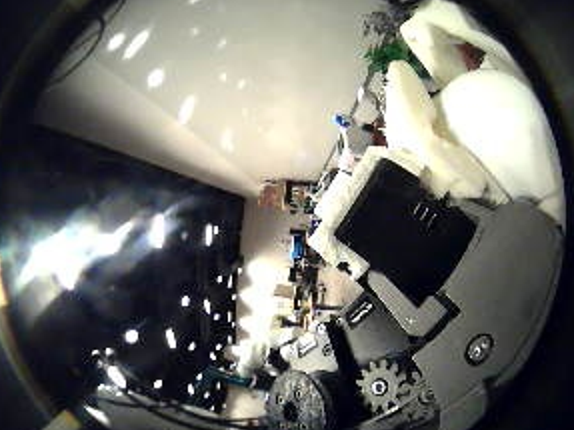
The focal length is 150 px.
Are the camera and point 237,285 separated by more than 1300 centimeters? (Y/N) N
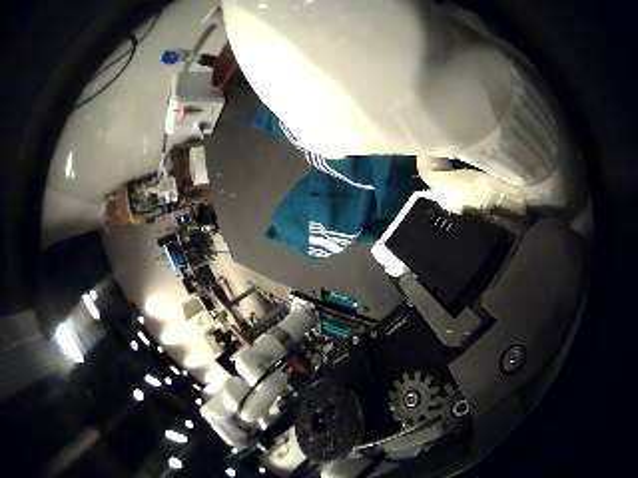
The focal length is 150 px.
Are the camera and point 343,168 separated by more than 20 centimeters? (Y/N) N
